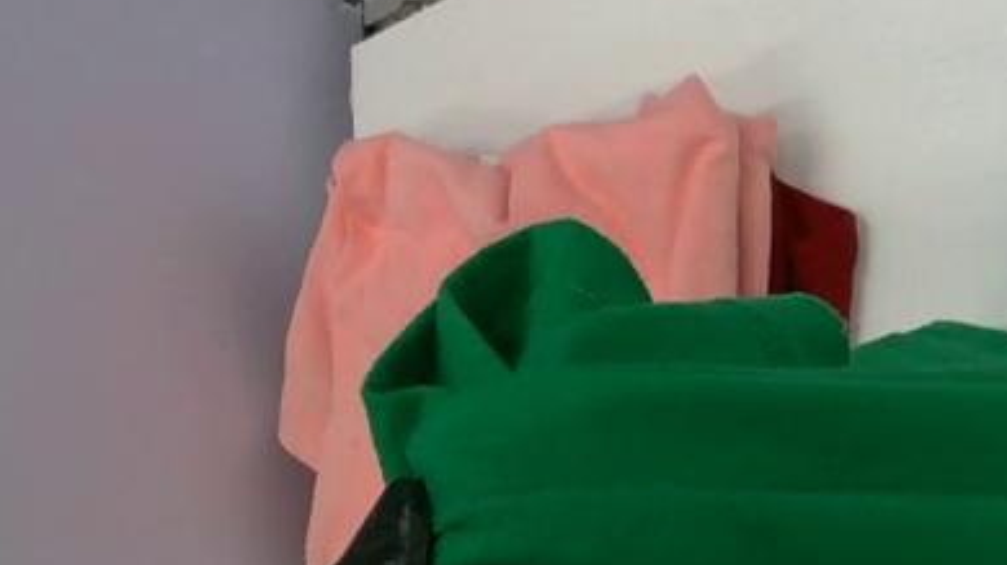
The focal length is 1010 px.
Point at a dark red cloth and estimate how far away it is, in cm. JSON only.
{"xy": [812, 230], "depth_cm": 37.8}
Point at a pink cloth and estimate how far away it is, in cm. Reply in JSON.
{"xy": [670, 179], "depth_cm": 36.4}
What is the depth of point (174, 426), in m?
0.50
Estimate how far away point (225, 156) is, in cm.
54.2
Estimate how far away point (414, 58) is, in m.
0.55
